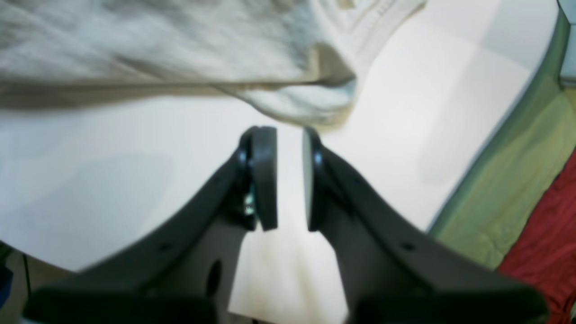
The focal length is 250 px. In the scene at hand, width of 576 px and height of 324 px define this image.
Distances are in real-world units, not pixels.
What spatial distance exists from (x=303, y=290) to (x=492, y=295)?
25.9 centimetres

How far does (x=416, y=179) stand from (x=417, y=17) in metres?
0.169

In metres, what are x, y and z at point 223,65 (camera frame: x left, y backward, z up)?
(0.049, -0.185, 0.073)

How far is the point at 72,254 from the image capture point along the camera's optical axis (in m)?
0.186

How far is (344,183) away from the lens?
0.081 metres

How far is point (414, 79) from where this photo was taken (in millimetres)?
253

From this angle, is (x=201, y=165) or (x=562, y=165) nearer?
(x=201, y=165)

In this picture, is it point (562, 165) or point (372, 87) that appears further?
point (562, 165)

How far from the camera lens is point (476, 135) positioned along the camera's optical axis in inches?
11.91

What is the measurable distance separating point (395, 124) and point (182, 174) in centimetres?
21.2

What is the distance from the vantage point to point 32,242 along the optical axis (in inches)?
6.91

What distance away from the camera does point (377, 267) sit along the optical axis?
0.061 meters

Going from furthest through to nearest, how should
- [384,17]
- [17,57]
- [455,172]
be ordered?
[455,172], [384,17], [17,57]

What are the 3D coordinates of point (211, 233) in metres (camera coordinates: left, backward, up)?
(0.021, -0.067, -0.019)

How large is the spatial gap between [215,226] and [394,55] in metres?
0.240

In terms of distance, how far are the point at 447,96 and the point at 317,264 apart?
0.234 m

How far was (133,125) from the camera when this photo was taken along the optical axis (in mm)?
179

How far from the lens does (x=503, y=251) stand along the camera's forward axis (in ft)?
1.231

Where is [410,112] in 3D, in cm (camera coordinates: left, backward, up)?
(-12.9, -26.1, 5.3)

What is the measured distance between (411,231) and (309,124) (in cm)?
17.2

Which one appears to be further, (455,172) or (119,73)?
(455,172)

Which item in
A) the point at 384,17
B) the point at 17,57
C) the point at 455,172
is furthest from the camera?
the point at 455,172

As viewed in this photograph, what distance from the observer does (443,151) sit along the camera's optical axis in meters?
0.290
